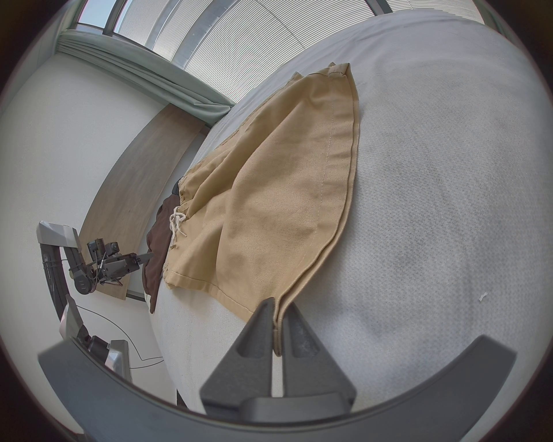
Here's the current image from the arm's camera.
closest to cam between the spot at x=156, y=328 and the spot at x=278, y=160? spot at x=278, y=160
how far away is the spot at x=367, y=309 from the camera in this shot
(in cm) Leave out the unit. 5.5
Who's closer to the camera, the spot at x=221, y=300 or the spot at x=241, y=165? spot at x=221, y=300
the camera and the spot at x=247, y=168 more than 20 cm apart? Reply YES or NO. NO
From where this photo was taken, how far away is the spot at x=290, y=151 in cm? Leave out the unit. 11.9
